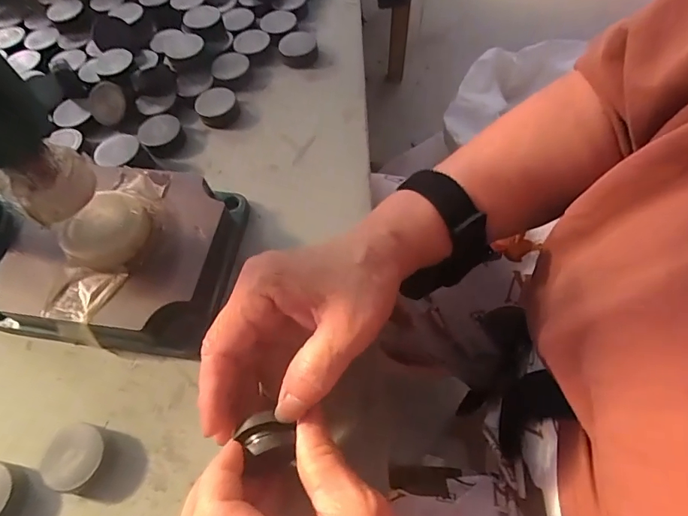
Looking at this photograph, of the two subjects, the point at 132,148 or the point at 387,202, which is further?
the point at 132,148

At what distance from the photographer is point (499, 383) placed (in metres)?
0.365

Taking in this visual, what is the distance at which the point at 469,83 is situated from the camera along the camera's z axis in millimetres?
742

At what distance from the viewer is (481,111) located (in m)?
0.708

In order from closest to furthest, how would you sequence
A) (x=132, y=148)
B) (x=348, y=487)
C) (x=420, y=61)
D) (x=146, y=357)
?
1. (x=348, y=487)
2. (x=146, y=357)
3. (x=132, y=148)
4. (x=420, y=61)

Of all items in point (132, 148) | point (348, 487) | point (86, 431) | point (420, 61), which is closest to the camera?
point (348, 487)

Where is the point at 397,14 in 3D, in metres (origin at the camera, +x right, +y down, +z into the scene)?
(0.156, -0.706, 1.294)

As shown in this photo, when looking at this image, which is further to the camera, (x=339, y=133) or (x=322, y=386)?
(x=339, y=133)

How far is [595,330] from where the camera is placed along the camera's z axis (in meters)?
0.197

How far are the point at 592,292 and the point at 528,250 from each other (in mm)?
149

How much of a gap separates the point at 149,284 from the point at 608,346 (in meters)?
0.237

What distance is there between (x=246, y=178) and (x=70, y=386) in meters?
0.175

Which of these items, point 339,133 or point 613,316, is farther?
point 339,133

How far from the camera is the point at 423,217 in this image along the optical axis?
0.791ft

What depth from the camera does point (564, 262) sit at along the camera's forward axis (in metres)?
0.242

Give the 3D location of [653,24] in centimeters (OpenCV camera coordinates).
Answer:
(14.6, -11.1, 21.2)

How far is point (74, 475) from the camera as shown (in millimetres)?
228

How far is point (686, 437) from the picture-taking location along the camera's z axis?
0.516 feet

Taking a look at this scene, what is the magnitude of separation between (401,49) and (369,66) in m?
0.270

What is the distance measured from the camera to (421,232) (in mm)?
238

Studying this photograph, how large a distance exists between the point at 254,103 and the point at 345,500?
1.010ft

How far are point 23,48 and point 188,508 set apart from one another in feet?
1.465

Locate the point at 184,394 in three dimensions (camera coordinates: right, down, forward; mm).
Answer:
(-92, 78, 257)
